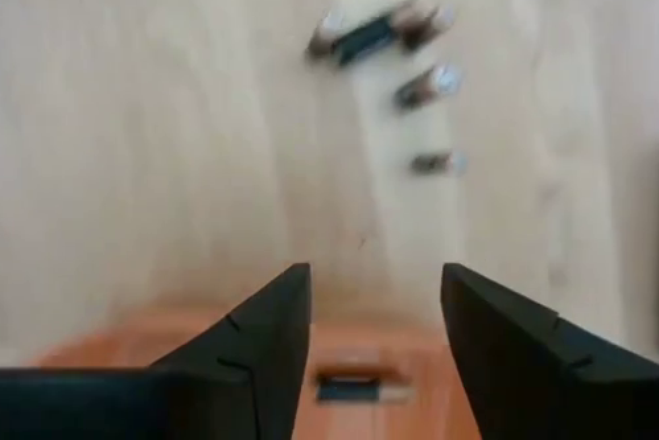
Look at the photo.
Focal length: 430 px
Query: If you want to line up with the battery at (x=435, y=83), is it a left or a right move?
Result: Hmm, right.
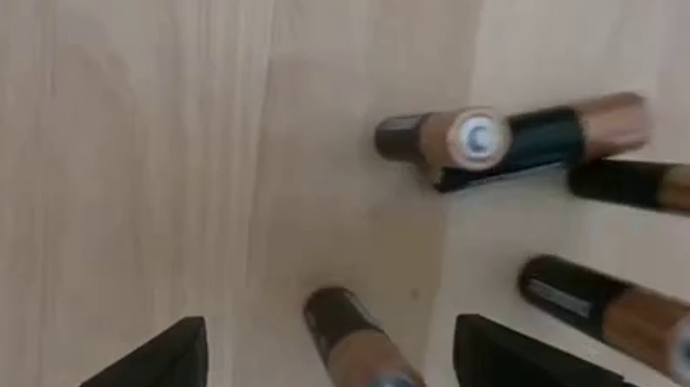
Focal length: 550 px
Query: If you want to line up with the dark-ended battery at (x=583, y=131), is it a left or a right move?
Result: Hmm, right.
